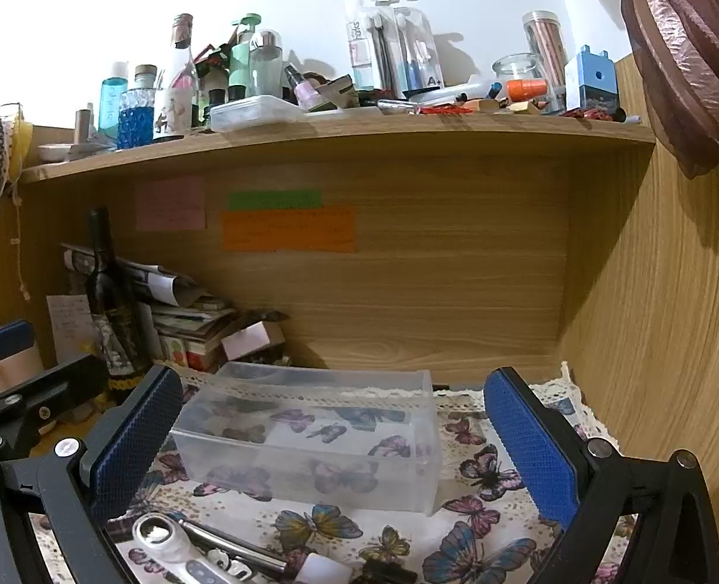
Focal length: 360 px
How far is point <404, 200> from me, looking through this camera?
(A) 88.3 cm
(B) 48.5 cm
(B)

Can you tell how far point <433, 183> is from the camera?
(A) 30.5 cm
(B) 47.4 cm
(B)

Depth to point <312, 42>, please.
(A) 44.9 cm
(B) 100.5 cm
(C) 67.1 cm
(A)

Please determine how far apart point <327, 253> and point <433, 183> are.
(A) 6.9 cm
(B) 4.3 cm
(C) 18.0 cm
(D) 11.2 cm
(C)

